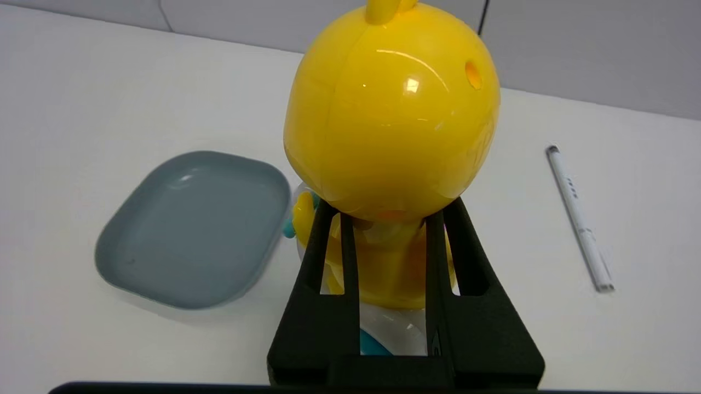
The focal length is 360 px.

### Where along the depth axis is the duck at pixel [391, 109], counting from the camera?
7.7 cm.

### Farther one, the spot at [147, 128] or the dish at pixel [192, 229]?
The spot at [147, 128].

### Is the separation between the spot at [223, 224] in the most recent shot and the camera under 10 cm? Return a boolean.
False

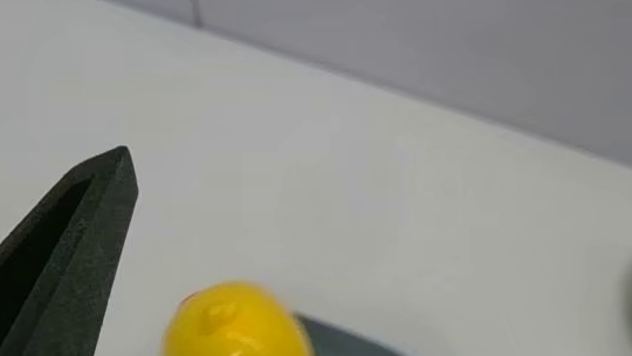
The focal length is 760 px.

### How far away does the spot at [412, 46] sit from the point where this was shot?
48.4 cm.

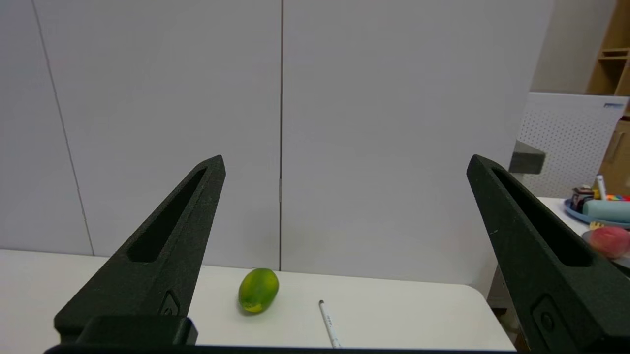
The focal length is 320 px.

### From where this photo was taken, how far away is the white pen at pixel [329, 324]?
53.4 cm.

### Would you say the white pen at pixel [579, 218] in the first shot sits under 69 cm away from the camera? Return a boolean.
True

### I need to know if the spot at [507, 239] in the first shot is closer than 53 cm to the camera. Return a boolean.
True

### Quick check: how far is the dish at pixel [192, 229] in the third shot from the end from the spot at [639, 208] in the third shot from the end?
37.8 cm.

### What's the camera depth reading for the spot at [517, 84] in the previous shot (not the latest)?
46.1 cm.

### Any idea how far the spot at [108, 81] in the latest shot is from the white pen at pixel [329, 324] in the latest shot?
55.2 cm.

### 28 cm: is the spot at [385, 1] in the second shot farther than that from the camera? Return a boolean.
True

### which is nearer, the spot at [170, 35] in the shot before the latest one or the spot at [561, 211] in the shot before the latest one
The spot at [561, 211] in the shot before the latest one.

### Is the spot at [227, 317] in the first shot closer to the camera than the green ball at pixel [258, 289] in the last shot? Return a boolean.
True

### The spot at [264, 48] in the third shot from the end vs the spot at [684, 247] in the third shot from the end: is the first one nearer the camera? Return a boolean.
False

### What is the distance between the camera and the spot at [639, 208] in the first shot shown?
29.9 cm.

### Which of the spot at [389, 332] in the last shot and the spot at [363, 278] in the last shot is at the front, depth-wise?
The spot at [389, 332] in the last shot.

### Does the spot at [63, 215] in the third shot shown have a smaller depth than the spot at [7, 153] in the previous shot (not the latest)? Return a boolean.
False

